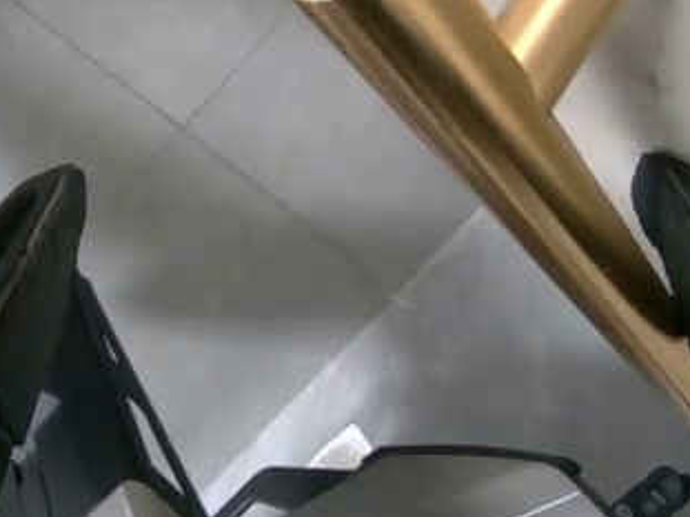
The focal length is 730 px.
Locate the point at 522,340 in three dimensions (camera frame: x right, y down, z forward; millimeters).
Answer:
(187, 86, 793)

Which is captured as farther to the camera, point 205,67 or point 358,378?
point 358,378

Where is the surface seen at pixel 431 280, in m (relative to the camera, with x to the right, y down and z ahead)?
(0.100, 0.025, 0.872)

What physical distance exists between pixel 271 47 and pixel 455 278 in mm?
377

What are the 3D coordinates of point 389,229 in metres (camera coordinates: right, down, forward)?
(0.047, -0.032, 0.804)

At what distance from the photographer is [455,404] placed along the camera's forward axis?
2.657 feet

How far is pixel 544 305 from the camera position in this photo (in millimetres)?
793

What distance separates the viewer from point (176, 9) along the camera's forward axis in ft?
1.78

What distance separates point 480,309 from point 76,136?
0.47 meters

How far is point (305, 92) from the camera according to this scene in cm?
64.4

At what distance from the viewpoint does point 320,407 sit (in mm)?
898

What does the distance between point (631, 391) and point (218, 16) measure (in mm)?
513

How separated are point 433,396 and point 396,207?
216 mm

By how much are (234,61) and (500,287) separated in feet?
1.32

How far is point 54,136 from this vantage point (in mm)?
571

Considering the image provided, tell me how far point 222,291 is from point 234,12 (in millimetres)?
305

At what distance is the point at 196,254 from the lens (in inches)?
28.02

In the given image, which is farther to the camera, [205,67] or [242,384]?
[242,384]

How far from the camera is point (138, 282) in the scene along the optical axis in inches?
27.82

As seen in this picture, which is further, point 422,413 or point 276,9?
point 422,413

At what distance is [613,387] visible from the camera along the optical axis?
28.56 inches
